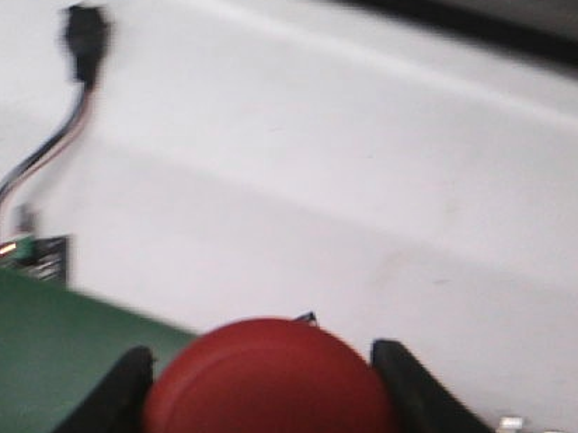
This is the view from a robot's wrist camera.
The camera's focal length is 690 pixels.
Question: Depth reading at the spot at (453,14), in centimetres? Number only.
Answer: 34.5

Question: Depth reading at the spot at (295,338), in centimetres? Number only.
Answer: 9.5

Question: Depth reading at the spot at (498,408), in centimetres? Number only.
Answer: 29.5

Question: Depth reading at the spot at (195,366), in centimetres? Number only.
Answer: 9.3

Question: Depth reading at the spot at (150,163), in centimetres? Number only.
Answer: 33.2

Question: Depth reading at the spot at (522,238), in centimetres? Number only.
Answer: 31.7

